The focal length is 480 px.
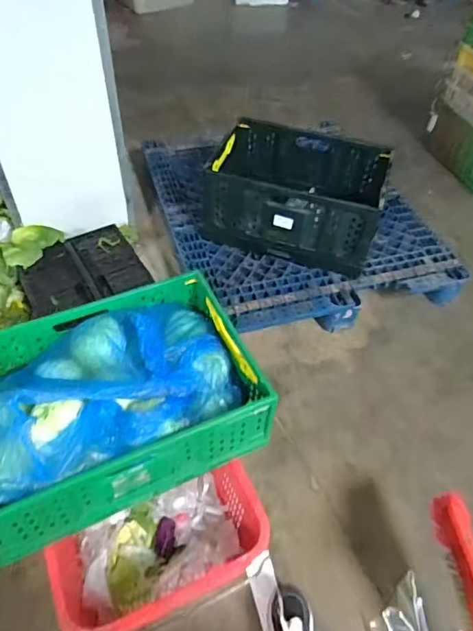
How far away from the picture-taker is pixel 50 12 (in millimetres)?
1341

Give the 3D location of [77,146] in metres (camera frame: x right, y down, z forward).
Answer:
(-0.534, -0.566, 1.607)

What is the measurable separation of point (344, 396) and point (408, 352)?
35.5 cm

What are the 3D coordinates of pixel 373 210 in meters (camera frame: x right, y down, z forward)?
(0.420, -0.323, 1.474)

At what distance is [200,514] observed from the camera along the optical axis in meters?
1.17

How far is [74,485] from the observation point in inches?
33.31

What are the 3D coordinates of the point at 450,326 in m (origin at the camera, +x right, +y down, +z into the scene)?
(0.762, 0.040, 1.713)

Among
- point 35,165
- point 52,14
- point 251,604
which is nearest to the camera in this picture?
point 251,604

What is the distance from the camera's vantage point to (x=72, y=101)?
1.52 m

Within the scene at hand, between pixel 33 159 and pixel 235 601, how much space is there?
1.43 metres

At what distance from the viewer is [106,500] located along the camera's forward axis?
0.94 m

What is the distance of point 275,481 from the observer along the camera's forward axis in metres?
1.36

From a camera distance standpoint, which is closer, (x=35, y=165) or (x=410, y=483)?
(x=410, y=483)

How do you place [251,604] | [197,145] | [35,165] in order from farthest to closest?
1. [197,145]
2. [35,165]
3. [251,604]

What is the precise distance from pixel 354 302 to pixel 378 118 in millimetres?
1288

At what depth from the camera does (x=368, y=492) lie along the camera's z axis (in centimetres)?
123.9

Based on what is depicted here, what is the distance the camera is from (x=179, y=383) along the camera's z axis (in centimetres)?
97.8

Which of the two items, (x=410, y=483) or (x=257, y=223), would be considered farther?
(x=257, y=223)

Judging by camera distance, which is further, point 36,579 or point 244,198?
point 244,198

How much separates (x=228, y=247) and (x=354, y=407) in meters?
0.71

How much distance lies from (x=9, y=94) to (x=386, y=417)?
1.48 meters

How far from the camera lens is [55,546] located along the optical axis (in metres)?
0.95

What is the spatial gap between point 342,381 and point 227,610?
0.72 meters
